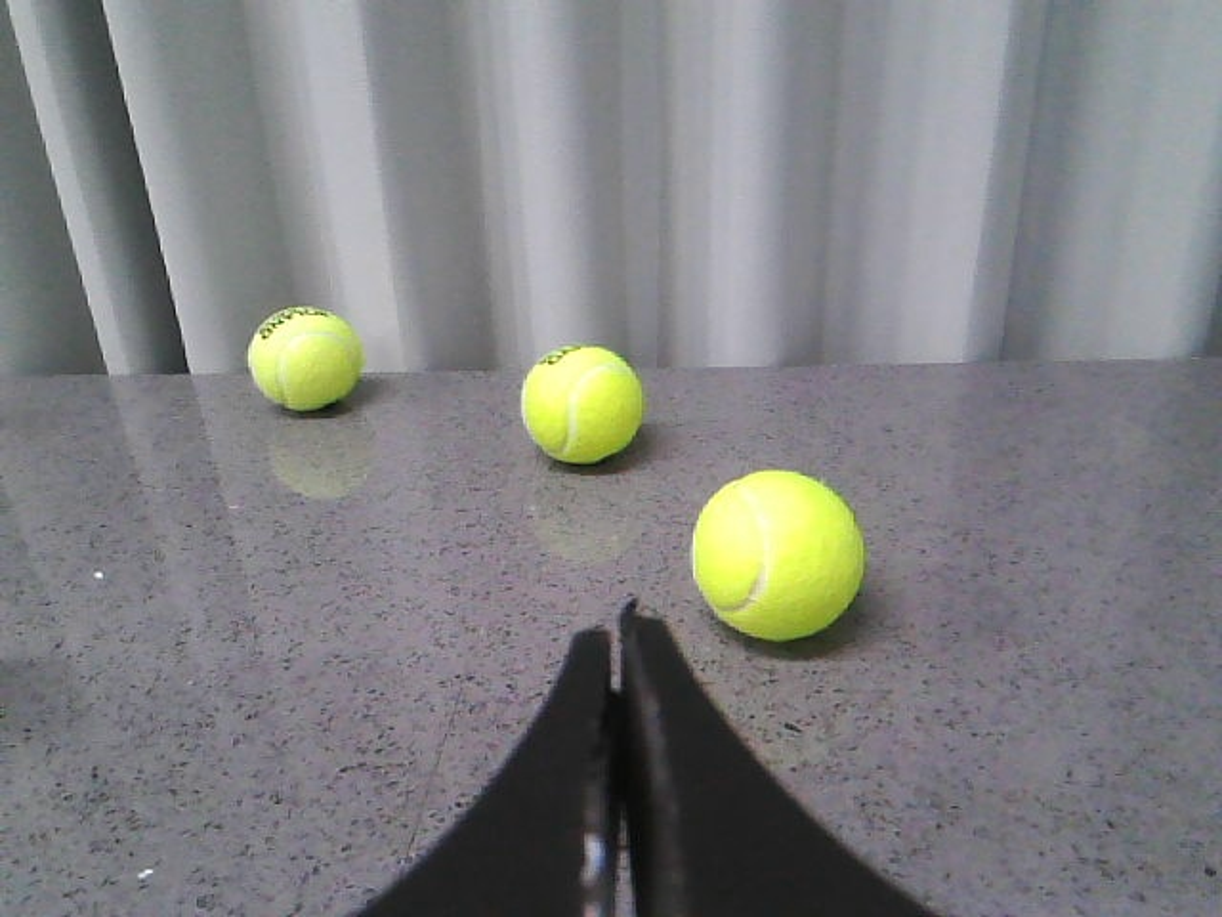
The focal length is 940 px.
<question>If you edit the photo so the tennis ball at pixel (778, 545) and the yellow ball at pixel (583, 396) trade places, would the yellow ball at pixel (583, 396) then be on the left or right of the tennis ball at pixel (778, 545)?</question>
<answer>right</answer>
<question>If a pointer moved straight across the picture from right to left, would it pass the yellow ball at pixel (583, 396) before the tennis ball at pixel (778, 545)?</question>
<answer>no</answer>
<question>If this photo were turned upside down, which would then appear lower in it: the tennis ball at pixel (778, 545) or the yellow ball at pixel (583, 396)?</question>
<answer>the yellow ball</answer>
